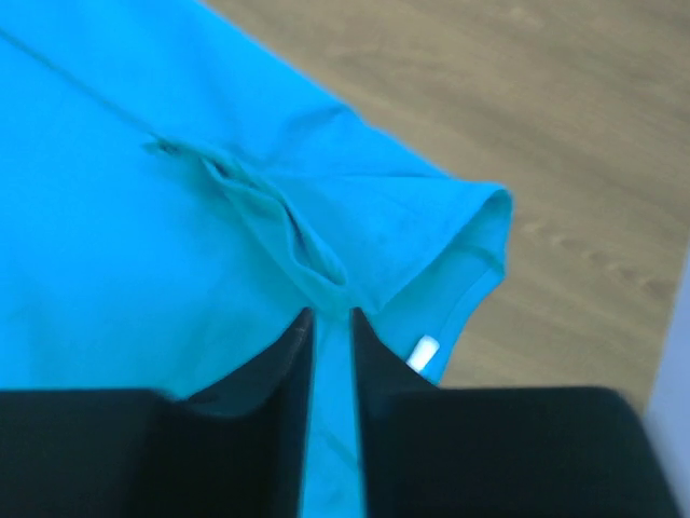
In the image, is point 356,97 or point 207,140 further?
point 356,97

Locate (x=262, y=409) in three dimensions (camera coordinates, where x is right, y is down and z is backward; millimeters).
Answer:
(-13, 23, -65)

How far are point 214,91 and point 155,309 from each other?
14.2 centimetres

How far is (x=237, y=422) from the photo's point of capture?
0.153 feet

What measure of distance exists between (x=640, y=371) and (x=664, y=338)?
0.034 m

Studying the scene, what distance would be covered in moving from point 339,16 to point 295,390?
0.955 feet

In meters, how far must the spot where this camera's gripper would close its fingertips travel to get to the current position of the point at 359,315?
0.016

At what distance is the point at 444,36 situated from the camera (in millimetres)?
314

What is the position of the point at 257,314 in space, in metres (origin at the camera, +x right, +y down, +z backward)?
(-0.056, 0.033, -0.261)

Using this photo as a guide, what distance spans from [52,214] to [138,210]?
0.048m

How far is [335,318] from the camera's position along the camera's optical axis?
0.270 meters

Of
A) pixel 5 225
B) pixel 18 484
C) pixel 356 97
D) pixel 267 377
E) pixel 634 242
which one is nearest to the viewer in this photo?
pixel 18 484

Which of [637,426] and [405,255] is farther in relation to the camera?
[405,255]

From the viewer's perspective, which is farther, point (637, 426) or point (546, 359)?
point (546, 359)

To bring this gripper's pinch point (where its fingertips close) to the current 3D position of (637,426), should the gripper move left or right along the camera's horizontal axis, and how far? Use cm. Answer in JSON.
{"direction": "right", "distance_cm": 2.8}

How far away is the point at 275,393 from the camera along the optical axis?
77 mm

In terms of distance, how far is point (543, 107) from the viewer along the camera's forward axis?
32.3 cm

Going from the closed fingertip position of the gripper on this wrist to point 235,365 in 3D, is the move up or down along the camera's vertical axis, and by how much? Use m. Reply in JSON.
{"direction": "down", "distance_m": 0.043}

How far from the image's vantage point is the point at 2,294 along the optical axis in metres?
0.235

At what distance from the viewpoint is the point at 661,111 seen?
13.55 inches

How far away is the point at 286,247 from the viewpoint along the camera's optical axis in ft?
0.809

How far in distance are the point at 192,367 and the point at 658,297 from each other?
0.338 m

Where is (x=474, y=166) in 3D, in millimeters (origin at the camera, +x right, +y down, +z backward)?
(92, -68, -305)

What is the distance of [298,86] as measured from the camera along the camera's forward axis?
10.98 inches

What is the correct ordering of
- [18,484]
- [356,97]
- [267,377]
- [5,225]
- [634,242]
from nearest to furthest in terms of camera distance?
1. [18,484]
2. [267,377]
3. [5,225]
4. [356,97]
5. [634,242]

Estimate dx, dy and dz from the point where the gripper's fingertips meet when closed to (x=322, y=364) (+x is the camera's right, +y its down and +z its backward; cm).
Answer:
(-1.0, 4.5, -11.6)
